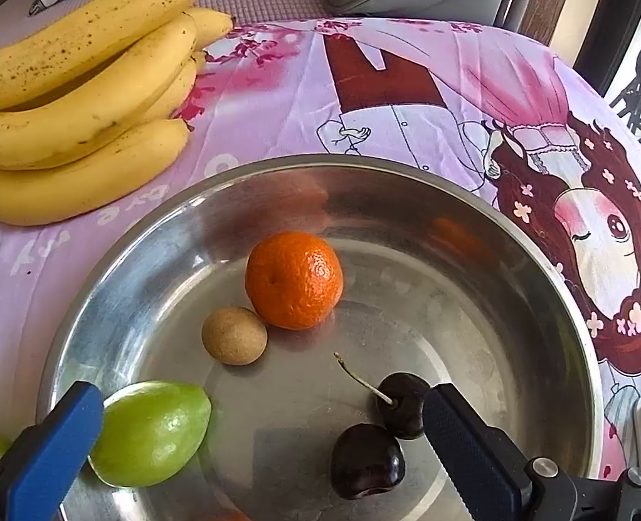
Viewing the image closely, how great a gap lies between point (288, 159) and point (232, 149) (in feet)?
0.213

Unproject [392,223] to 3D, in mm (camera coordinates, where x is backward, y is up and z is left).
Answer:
(-188, 18, -36)

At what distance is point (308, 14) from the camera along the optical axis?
1.128 feet

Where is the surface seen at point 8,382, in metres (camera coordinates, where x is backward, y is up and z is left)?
(-0.144, -0.064, 0.160)

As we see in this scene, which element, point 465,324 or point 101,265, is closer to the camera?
point 101,265

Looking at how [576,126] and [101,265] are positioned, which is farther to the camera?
[576,126]

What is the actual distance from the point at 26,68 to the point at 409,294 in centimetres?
23.5

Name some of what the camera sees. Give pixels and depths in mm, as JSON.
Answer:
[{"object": "steel bowl", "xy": [566, 305], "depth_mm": 148}, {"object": "green fruit", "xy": [152, 432], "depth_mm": 117}]

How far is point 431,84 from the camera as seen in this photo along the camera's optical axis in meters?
0.269

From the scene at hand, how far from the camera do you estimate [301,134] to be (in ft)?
0.767

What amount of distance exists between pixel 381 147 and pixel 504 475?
199 mm

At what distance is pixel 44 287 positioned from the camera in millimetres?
172

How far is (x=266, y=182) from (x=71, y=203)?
12.1 centimetres

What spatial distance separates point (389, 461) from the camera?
12.5 cm

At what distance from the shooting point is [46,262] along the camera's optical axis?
18.0 centimetres

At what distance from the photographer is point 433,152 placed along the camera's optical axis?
22.9 cm

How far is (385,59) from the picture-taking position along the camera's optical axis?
283 millimetres

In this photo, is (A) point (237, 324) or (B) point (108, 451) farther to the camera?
(A) point (237, 324)
